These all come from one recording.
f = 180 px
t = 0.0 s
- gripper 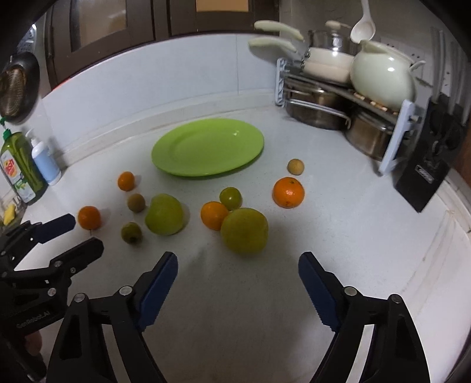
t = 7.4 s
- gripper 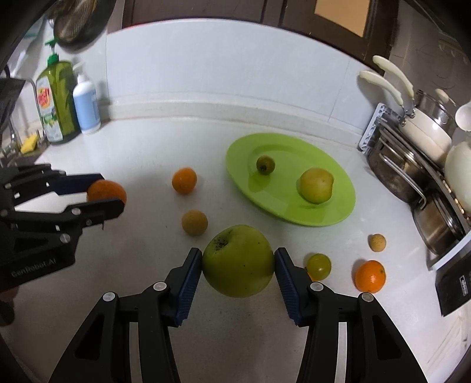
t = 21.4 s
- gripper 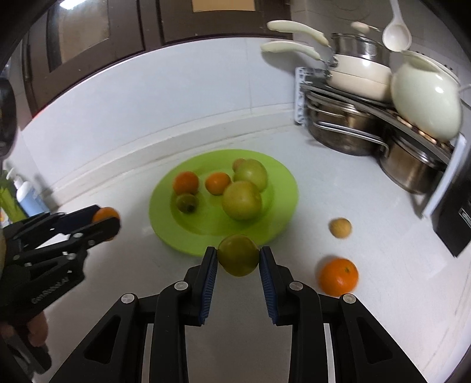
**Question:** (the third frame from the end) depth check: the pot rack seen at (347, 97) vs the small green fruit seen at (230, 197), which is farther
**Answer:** the pot rack

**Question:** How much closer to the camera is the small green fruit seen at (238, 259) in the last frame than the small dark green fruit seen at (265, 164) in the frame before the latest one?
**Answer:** 0.146 m

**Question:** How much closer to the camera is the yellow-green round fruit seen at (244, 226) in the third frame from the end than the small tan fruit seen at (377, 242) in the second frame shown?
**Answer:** 0.029 m

